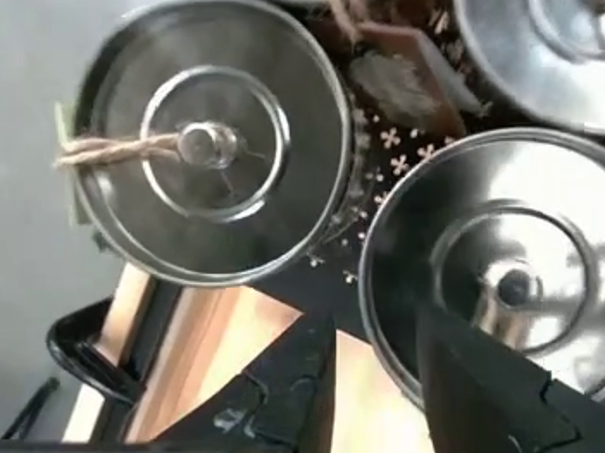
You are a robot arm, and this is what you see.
- TCP lateral offset to the silvery holders located at x=209, y=135: 4.0 centimeters to the left
- fingertips to the silvery holders located at x=209, y=135 along approach axis: 4.6 centimeters
- gripper-frame vertical shift to the silvery holders located at x=209, y=135: 3.3 centimeters up
